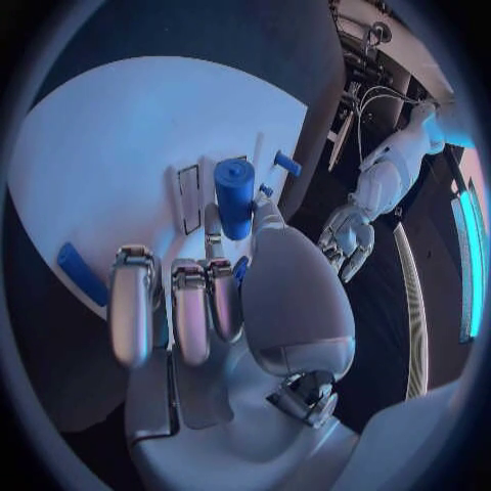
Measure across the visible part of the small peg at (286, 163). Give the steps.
Real size ≈ 4.5 cm
Opposite edges: (275, 156), (300, 172)
Size in pixels = √((300 − 275)² + (172 − 156)²) = 30 px
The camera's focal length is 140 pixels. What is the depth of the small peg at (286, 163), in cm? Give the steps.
Depth = focal length × real size ÷ size in pixels = 140 × 4.5 ÷ 30 = 21.0 cm
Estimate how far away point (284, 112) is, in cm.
16.2
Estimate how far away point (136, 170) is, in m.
0.072
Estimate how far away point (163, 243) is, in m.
0.122
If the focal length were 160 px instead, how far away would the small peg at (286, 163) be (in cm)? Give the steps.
Depth = focal length × real size ÷ size in pixels = 160 × 4.5 ÷ 30 = 24.0 cm
